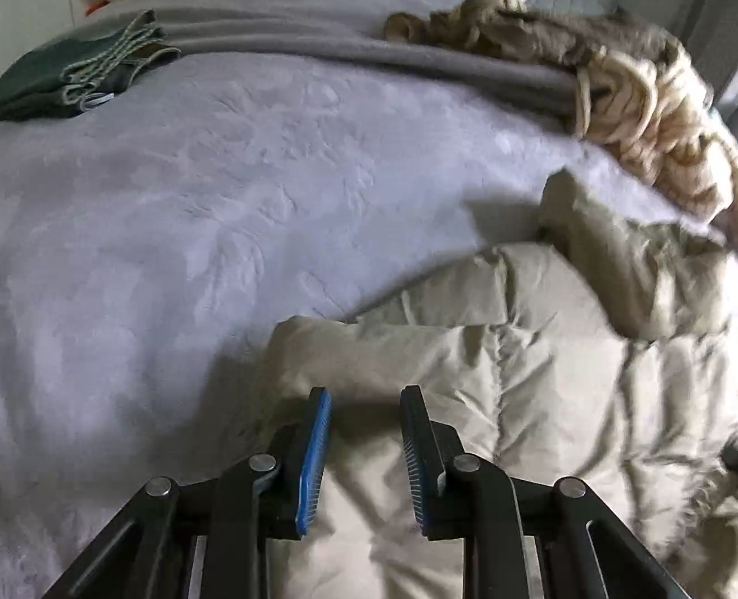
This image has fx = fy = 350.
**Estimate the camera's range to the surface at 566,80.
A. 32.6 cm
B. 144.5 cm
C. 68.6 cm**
A

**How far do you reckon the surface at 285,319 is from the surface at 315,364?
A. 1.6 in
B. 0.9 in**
A

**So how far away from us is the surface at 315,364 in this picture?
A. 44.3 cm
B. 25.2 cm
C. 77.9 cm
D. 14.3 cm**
D

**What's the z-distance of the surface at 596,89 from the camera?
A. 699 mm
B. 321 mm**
B

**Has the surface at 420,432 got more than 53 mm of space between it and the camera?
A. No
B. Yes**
B

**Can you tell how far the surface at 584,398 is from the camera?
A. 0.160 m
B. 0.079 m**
A

